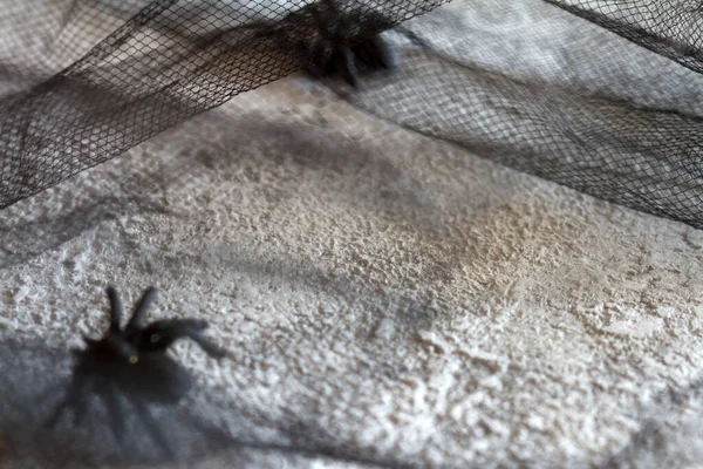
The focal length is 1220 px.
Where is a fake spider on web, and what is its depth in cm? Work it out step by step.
Position in the image: (132, 369)
Edge pixels: (48, 426), (191, 318)
Apparent size = √((191 - 48)² + (426 - 318)²) = 179 px
True size ≈ 4.0 cm
Distance from the camera = focal length · true size / apparent size = 1220 · 4.0 / 179 = 27.3 cm
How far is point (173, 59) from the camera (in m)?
0.322
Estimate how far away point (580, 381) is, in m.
0.273
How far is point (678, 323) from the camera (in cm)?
28.9
